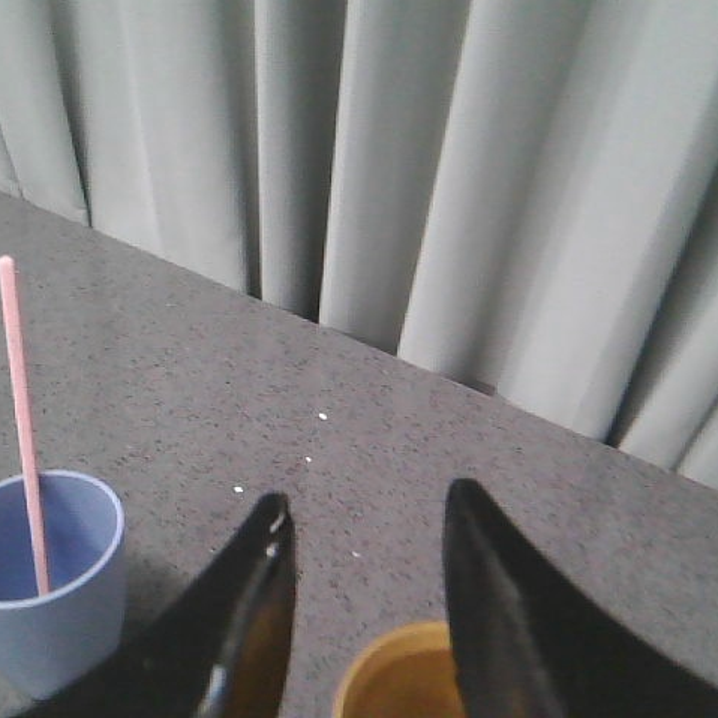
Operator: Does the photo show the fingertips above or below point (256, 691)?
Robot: above
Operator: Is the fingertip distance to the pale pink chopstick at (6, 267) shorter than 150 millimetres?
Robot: no
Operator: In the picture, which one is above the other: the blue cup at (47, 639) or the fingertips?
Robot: the fingertips
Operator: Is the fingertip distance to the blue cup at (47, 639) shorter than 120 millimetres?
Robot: no
